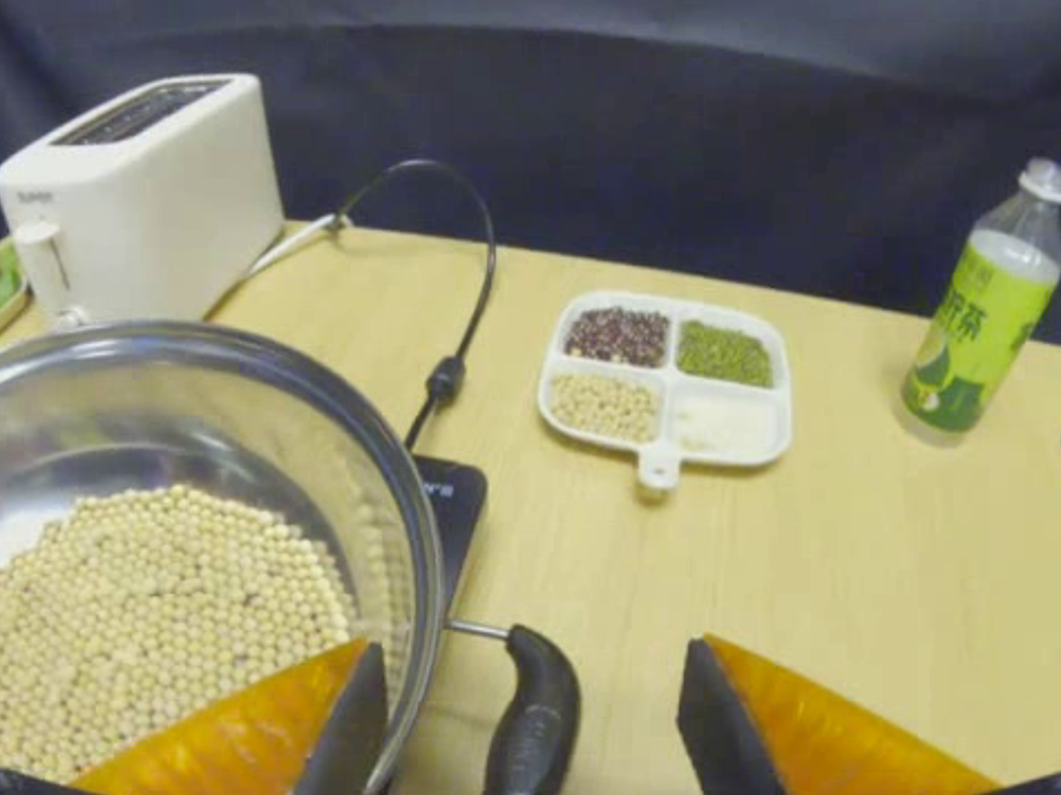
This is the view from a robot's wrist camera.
Which direction, right or left as seen in the image, should the white toaster be nudged to get it farther from the green bottle seen at (983, 307)?

left

With x increasing to the right across the image, is the x-coordinate of the green bottle seen at (983, 307) less than that of the white toaster?

no

